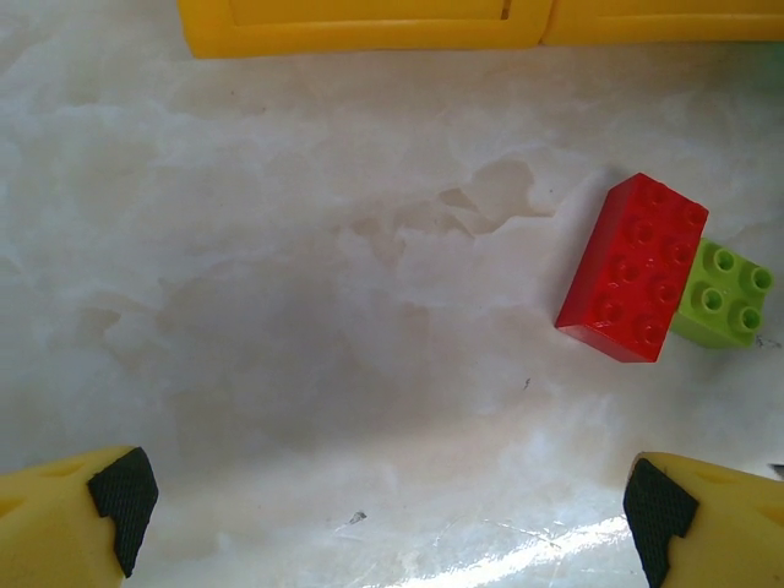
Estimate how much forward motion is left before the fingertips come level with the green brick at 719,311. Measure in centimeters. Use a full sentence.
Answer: The remaining forward travel before the fingers are even with the green brick at 719,311 is 8.5 cm.
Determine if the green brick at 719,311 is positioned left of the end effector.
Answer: no
